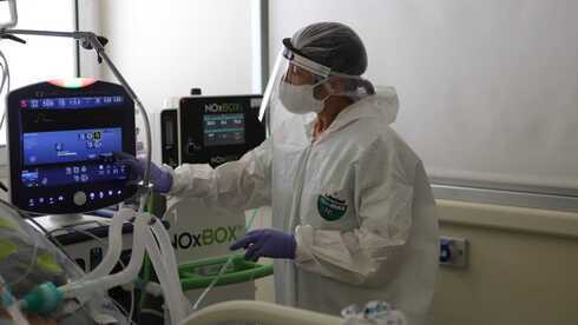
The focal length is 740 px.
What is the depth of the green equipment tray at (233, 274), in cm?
213.5
